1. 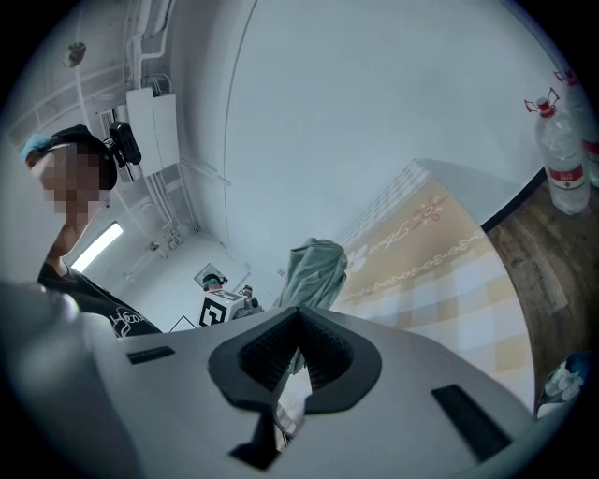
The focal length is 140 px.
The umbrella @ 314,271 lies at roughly 188 millimetres from the camera.
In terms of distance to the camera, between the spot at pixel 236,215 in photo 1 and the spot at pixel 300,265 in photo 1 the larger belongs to the spot at pixel 236,215 in photo 1.
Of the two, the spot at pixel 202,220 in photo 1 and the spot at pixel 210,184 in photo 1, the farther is the spot at pixel 202,220 in photo 1.
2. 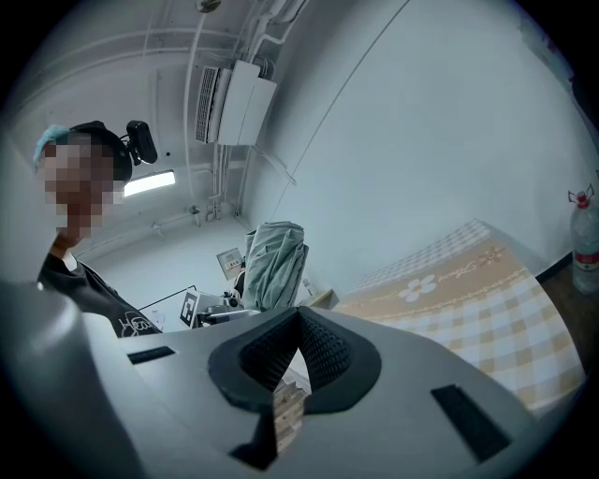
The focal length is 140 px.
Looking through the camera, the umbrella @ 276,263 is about 166 millimetres away.
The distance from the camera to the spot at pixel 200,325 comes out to 175 millimetres.
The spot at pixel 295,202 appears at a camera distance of 1482 millimetres.
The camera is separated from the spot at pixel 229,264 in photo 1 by 2203 millimetres.
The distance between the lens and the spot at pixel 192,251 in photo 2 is 1873 millimetres.
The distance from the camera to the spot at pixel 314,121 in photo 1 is 638 millimetres.
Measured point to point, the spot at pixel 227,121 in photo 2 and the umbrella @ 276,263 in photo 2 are 1527 millimetres apart.
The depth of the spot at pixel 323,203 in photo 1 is 940 millimetres.
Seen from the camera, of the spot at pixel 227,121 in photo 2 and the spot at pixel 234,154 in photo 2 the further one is the spot at pixel 234,154 in photo 2.
